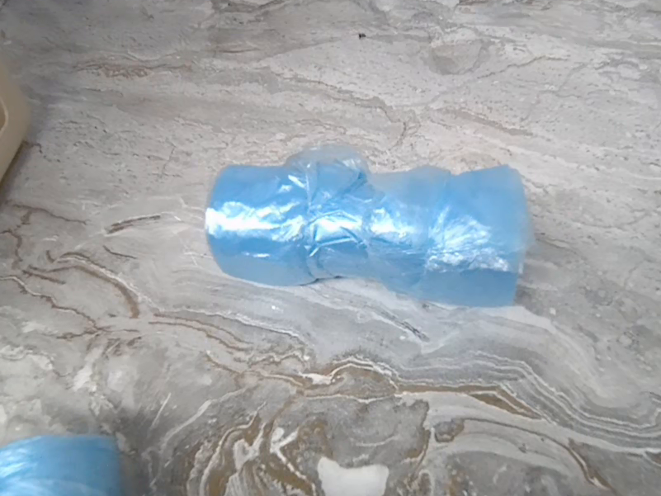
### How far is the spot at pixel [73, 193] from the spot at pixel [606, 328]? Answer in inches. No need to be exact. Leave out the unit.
9

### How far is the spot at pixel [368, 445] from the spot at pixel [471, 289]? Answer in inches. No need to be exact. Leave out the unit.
2

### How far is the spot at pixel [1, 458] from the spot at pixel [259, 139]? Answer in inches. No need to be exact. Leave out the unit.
7

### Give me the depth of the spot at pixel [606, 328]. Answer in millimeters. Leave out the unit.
177

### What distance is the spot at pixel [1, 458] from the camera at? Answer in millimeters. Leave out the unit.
137

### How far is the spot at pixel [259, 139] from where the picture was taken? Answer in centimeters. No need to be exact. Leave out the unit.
27

